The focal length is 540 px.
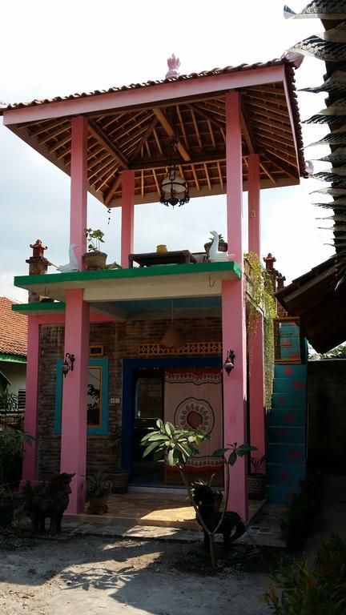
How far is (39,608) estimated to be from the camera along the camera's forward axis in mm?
4973

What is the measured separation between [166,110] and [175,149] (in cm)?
127

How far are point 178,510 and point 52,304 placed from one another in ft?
14.9

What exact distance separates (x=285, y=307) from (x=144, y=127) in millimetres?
4522

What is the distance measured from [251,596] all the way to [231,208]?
5.22m

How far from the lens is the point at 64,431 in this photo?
8570 millimetres

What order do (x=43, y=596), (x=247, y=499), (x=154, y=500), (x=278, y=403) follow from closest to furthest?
1. (x=43, y=596)
2. (x=247, y=499)
3. (x=154, y=500)
4. (x=278, y=403)

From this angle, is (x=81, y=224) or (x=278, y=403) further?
(x=278, y=403)

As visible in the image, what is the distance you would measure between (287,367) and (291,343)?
3.38 feet

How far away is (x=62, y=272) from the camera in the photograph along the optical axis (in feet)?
28.2

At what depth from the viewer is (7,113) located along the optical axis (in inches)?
353

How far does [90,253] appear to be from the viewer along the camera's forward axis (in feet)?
28.8

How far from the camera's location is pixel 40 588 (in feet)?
18.0

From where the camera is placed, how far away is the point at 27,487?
7477 millimetres

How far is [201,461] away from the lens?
1041 centimetres

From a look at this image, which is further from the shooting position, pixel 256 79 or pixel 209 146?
pixel 209 146

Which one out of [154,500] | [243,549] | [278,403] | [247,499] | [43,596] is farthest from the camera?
[278,403]

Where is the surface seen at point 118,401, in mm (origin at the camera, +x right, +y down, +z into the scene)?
(-1066, 1856, 10734)

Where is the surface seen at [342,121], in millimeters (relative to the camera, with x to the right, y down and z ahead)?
(887, -975, 2852)

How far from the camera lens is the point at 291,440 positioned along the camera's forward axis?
10367 millimetres

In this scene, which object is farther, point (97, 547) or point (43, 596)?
point (97, 547)

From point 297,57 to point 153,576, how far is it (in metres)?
6.94

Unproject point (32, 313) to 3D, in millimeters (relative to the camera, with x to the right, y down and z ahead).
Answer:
(-2901, 124, 11234)
